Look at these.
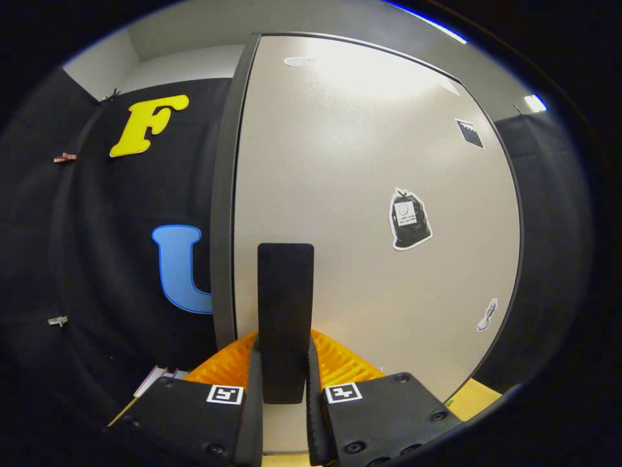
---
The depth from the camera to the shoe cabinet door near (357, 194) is 0.158m.
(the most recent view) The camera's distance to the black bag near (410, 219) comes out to 0.161m.
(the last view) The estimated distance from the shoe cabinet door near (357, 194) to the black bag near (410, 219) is 0.051m.
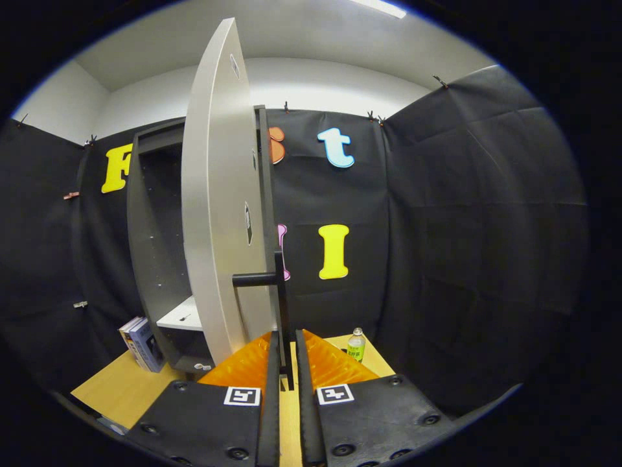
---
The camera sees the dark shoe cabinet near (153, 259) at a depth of 0.219m.
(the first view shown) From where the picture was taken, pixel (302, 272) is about 0.107m away.
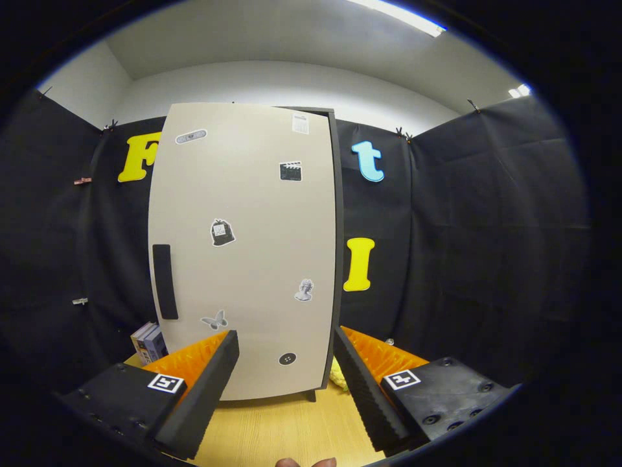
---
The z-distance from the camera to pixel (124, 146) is 0.701m.
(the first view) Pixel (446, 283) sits 0.171m from the camera.
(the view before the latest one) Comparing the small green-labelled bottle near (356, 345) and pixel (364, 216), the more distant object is pixel (364, 216).
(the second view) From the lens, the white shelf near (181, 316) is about 0.225m away.
